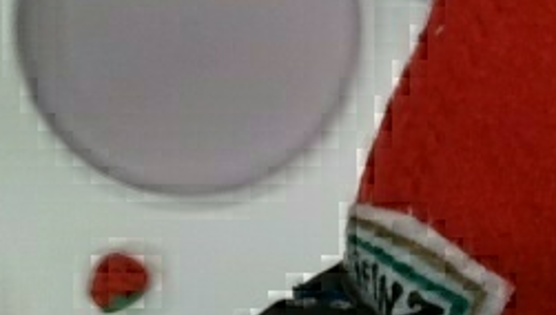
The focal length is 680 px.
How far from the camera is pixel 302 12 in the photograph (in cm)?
47.7

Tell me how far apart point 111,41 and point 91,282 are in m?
0.171

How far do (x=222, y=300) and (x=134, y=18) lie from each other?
207mm

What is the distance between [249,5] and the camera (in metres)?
0.479

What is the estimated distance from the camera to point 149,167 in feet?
1.604

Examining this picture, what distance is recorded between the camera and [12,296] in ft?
1.658

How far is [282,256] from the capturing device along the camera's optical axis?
0.494 m

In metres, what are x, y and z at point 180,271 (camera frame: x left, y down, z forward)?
(0.069, 0.082, 0.498)

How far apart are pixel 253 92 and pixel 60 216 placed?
0.164m

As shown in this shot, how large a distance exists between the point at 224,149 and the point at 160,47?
0.272 feet

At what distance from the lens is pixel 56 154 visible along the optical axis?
1.666ft

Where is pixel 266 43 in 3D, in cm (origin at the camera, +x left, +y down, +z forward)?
(0.8, -8.0, 48.0)

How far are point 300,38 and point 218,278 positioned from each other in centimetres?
18.0

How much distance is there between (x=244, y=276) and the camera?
0.497 meters

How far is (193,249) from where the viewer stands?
0.499 meters

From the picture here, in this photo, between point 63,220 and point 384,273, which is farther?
point 63,220

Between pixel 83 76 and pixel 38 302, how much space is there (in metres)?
0.163

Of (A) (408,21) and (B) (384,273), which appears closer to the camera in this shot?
(B) (384,273)

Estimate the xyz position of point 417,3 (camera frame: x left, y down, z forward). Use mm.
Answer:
(-100, -111, 487)

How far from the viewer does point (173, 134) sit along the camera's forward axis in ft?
1.599
